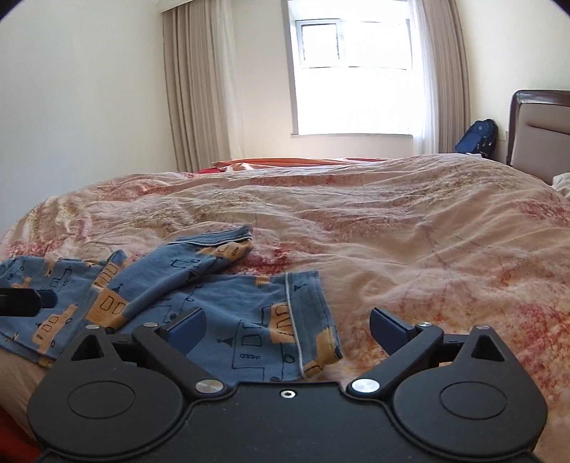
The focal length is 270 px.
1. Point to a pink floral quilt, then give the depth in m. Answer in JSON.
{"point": [409, 232], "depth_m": 0.3}
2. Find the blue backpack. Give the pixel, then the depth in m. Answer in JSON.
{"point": [476, 137], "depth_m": 1.7}
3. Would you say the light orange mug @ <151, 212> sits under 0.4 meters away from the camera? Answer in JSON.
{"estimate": null}
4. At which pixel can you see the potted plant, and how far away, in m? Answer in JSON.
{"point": null, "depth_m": null}
